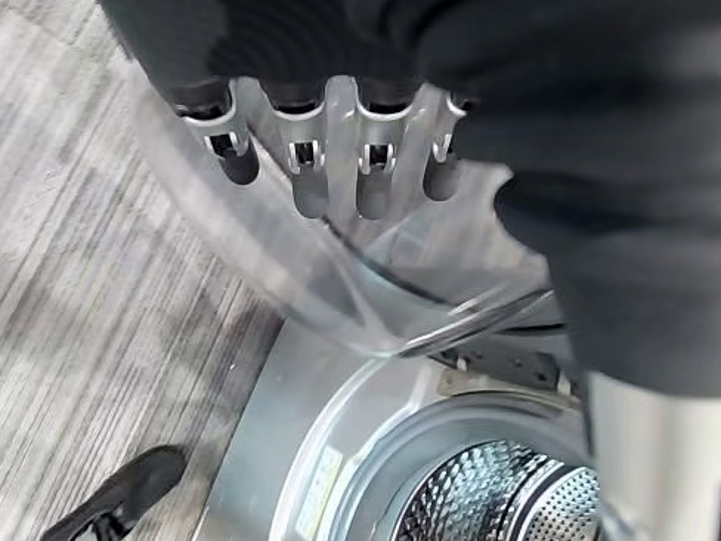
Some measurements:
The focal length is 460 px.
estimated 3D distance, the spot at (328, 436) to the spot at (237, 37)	18 in.
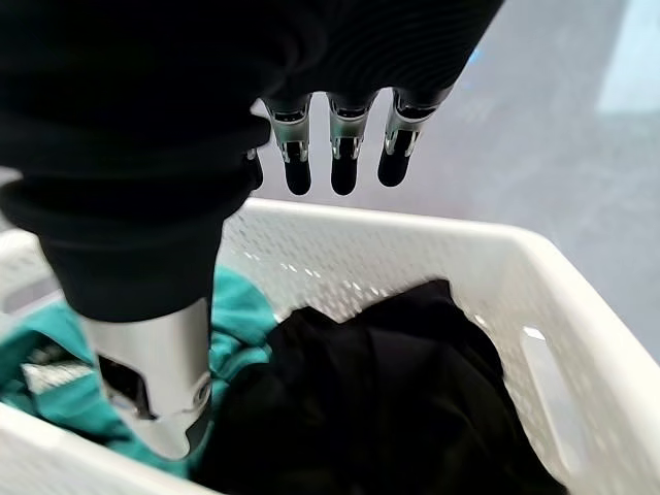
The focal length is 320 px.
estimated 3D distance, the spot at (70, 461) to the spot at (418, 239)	11 in.
